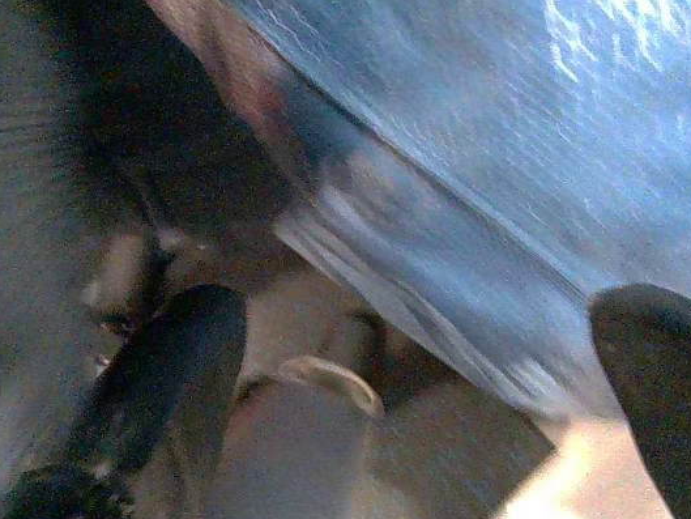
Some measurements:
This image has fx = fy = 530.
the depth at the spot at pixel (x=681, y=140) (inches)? It's about 3.5 inches away.
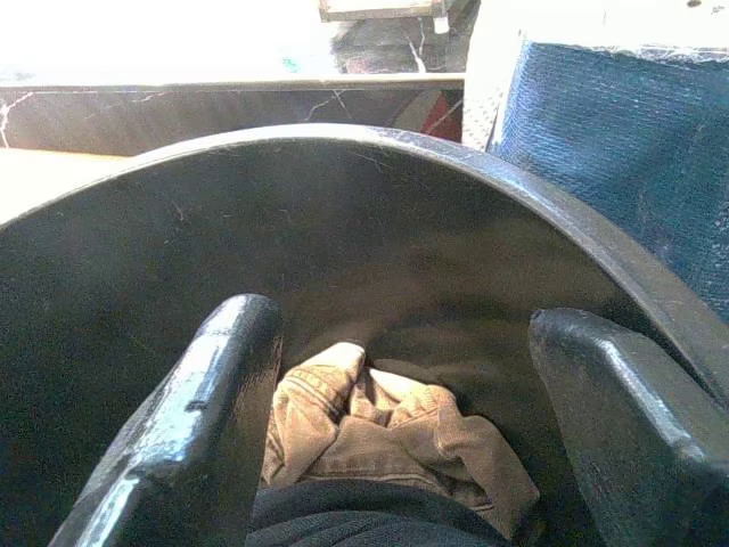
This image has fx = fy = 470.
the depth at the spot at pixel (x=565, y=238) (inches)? It's about 4.5 inches away.
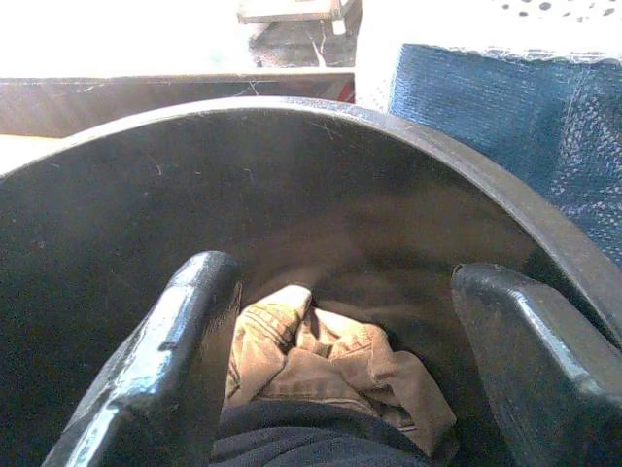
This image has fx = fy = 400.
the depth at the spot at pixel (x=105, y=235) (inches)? It's about 8.7 inches away.
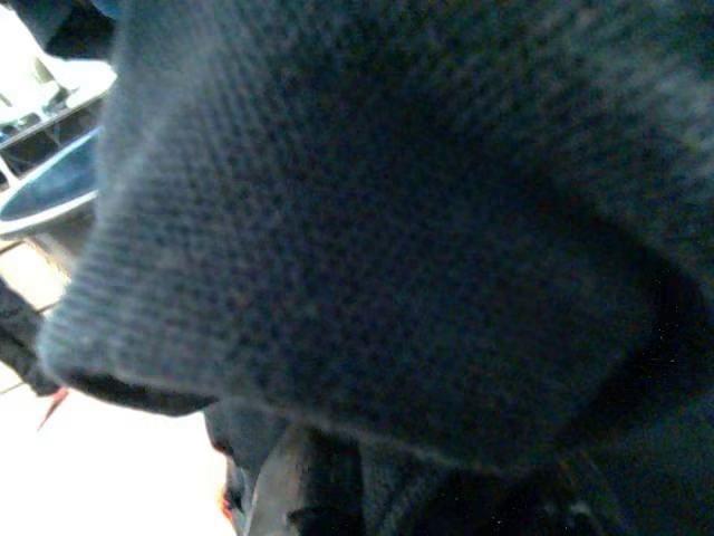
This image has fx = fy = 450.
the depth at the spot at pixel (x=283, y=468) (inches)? It's about 2.3 inches away.
